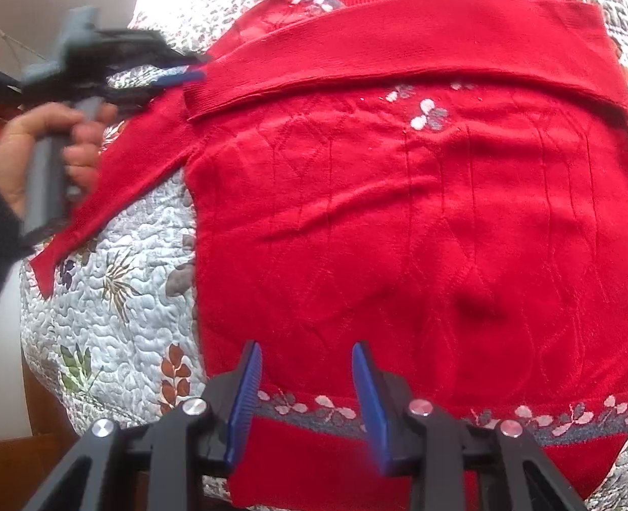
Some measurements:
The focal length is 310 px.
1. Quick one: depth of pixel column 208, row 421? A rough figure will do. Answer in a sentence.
It's about 3 inches away.
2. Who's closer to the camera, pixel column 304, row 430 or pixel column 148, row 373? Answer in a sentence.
It looks like pixel column 304, row 430 is nearer.
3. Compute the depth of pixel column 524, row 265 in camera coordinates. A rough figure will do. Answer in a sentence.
That's 7 inches.
